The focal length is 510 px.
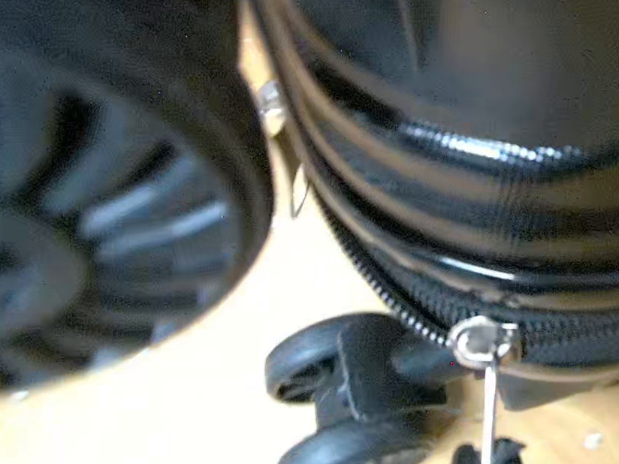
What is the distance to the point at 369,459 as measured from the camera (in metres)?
0.156

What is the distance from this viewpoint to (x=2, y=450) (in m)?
0.264

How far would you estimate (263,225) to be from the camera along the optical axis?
0.070 m

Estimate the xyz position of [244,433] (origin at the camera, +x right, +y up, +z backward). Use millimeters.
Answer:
(-21, -73, -223)

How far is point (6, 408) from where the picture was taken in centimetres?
27.3

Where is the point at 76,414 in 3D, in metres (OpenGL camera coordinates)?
(-0.090, -0.069, -0.258)

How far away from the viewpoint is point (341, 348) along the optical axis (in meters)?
0.171

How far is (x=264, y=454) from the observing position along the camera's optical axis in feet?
0.708

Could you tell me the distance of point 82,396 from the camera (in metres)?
0.261

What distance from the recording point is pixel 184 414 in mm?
237

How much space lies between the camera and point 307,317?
235 millimetres
